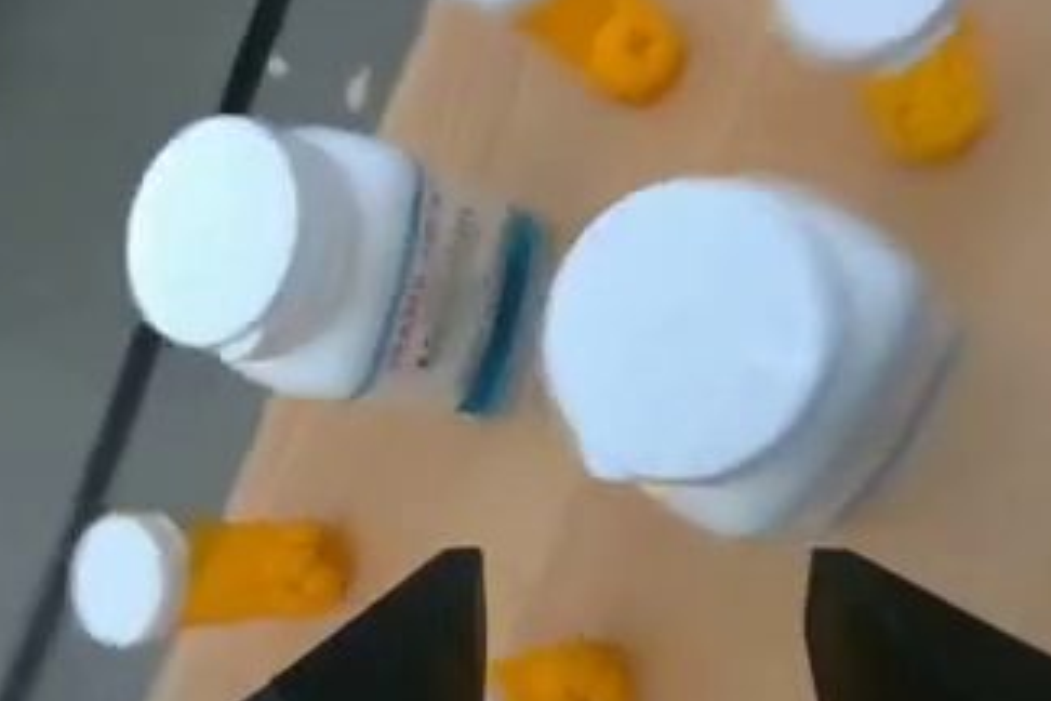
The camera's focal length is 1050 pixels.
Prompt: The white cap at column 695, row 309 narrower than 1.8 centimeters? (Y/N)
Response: N

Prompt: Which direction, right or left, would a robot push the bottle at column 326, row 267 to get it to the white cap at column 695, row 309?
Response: right

